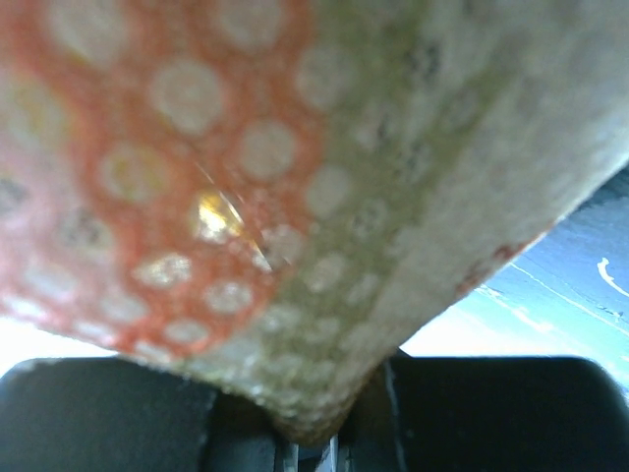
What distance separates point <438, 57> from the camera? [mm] 50 millimetres from the camera.
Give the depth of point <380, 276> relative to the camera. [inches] The camera is 2.4 inches from point <380, 276>.
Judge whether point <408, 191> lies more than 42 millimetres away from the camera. Yes.
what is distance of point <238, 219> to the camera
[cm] It's about 5.4 centimetres away.
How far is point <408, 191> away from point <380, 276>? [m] Around 0.014 metres, point to point.
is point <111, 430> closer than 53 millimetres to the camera Yes.
